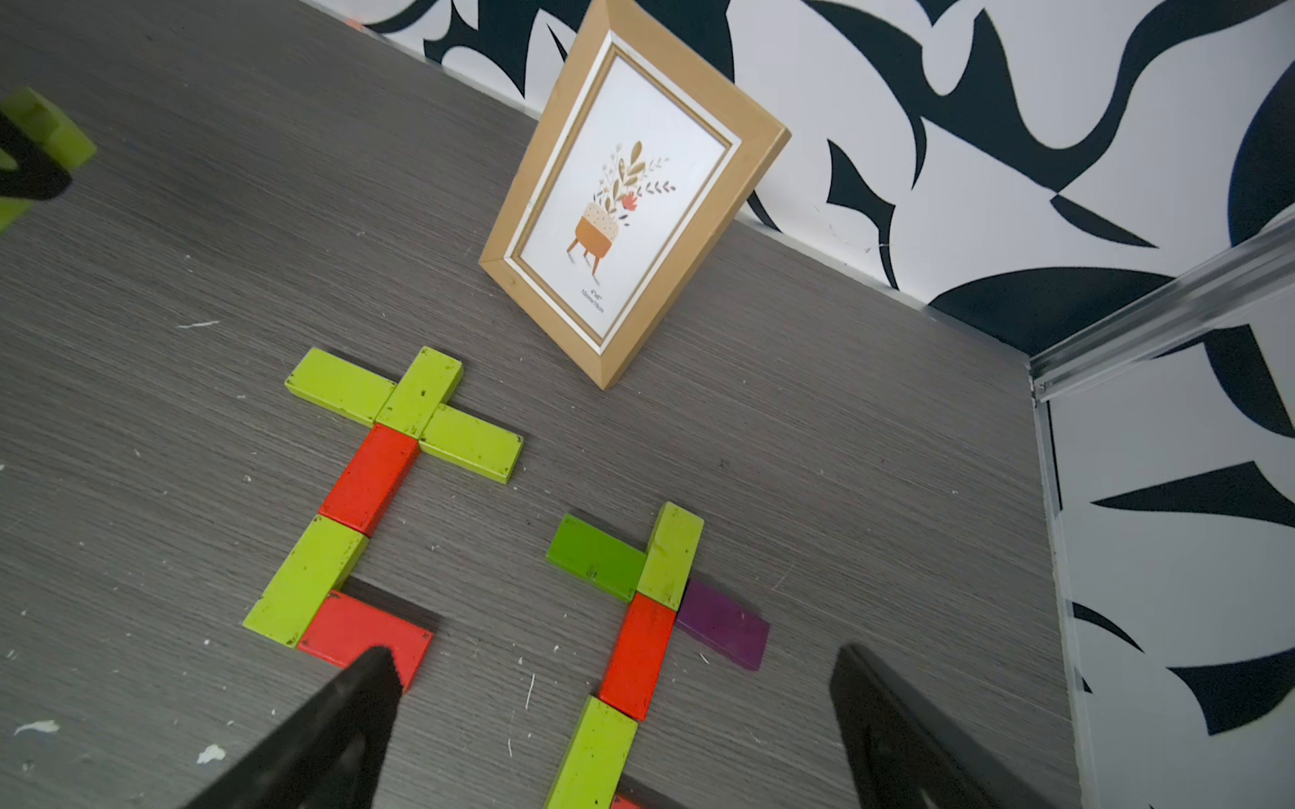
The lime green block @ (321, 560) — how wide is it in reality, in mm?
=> 29 mm
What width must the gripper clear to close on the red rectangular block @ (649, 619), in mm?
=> 29 mm
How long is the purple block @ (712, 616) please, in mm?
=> 59 mm
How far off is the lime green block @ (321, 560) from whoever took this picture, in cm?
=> 25 cm
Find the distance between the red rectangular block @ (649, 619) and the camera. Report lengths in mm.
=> 274 mm
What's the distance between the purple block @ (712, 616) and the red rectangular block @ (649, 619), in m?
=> 0.04 m
